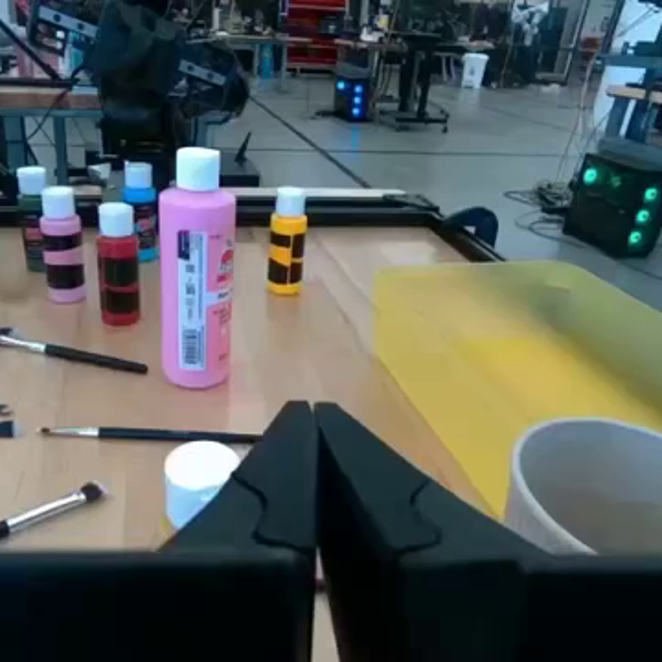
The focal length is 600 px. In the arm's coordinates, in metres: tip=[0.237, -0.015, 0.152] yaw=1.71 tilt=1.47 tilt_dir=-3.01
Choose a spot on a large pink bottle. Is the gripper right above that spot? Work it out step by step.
Large pink bottle: pixel (195, 203)
Spot straight below the gripper: below the picture
Offset right in the picture ≈ -0.049 m
Offset up in the picture ≈ 0.273 m
Picture right, in the arm's axes = (cos(yaw), sin(yaw)) = (cos(1.71), sin(1.71)) = (-0.139, 0.990)
Picture up, in the arm's axes = (-sin(yaw), cos(yaw)) = (-0.990, -0.139)
Move = offset right · picture right + offset up · picture up = -0.049 · (-0.139, 0.990) + 0.273 · (-0.990, -0.139) = (-0.263, -0.086) m
New position = tip + move = (0.237, -0.015) + (-0.263, -0.086) = (-0.026, -0.101) m
Length of the move = √((-0.263)² + (-0.086)²) = 0.277 m
Lined up (within 0.02 m)? 0.277 ≥ 0.02, so no
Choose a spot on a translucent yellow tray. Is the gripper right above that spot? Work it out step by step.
Translucent yellow tray: pixel (517, 346)
Spot straight below the gripper: below the picture
Offset right in the picture ≈ 0.216 m
Offset up in the picture ≈ 0.358 m
Picture right, in the arm's axes = (cos(yaw), sin(yaw)) = (cos(1.71), sin(1.71)) = (-0.139, 0.990)
Picture up, in the arm's axes = (-sin(yaw), cos(yaw)) = (-0.990, -0.139)
Move = offset right · picture right + offset up · picture up = 0.216 · (-0.139, 0.990) + 0.358 · (-0.990, -0.139) = (-0.384, 0.164) m
New position = tip + move = (0.237, -0.015) + (-0.384, 0.164) = (-0.147, 0.149) m
Length of the move = √((-0.384)² + 0.164²) = 0.418 m
Lined up (within 0.02 m)? 0.418 ≥ 0.02, so no
